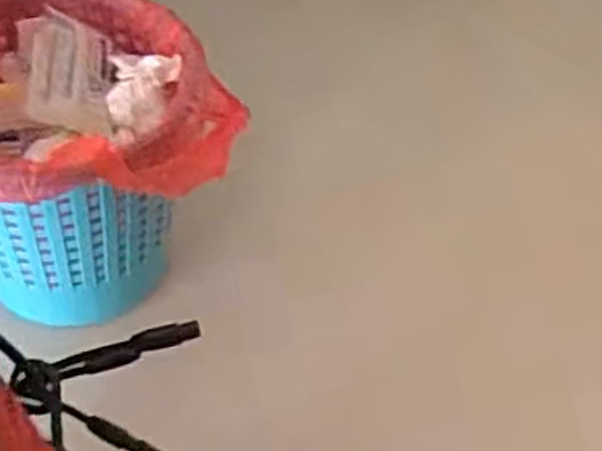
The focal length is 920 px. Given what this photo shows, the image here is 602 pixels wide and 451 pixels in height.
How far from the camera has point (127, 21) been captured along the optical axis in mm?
908

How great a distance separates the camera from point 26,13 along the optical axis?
911mm

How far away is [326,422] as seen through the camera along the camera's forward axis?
824mm

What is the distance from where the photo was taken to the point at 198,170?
818 millimetres

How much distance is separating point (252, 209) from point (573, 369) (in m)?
0.903

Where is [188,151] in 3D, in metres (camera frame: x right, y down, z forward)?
(-0.100, -0.065, 0.803)

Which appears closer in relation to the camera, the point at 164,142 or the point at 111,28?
the point at 164,142

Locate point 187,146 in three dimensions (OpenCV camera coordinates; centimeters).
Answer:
(-10.1, -6.9, 80.1)

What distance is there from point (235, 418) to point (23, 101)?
0.345 m

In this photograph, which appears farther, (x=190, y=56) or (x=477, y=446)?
(x=190, y=56)

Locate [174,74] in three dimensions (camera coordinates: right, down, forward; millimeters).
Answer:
(-120, -143, 855)

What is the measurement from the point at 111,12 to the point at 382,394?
455 millimetres

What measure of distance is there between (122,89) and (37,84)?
0.085 m

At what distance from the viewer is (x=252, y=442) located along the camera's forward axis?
0.817m

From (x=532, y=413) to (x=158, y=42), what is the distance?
495 mm

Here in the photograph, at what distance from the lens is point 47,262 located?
2.742ft

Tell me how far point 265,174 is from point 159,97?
2.849ft

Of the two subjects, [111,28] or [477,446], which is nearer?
[477,446]

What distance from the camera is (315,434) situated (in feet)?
2.695

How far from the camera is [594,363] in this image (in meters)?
0.804

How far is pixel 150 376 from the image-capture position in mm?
846
